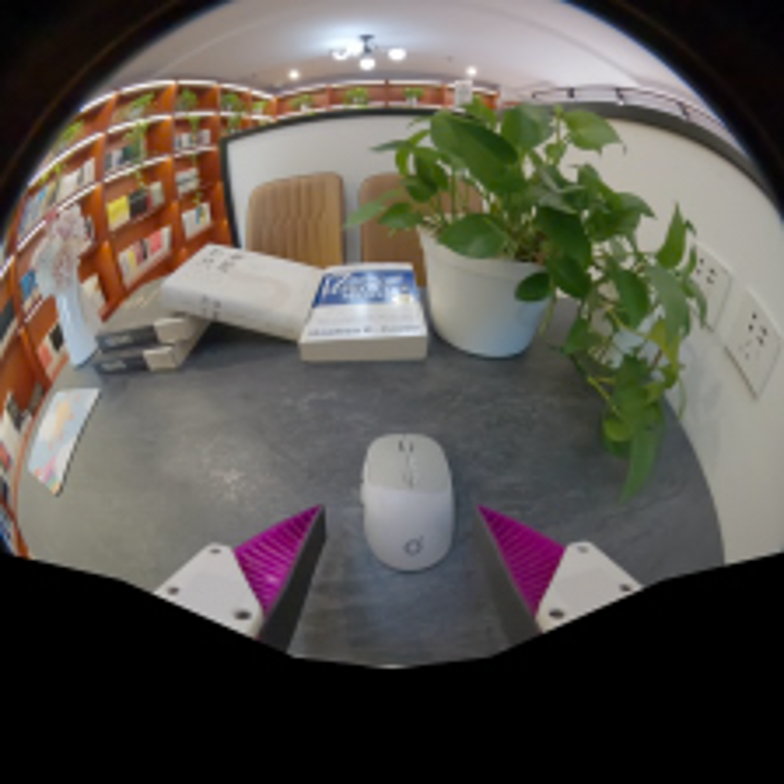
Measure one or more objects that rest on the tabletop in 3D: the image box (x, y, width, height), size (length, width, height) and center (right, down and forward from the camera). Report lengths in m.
- white computer mouse: [360, 434, 95, 136], [0.097, 0.061, 0.038], [0.012, 0.076, 0.206] m

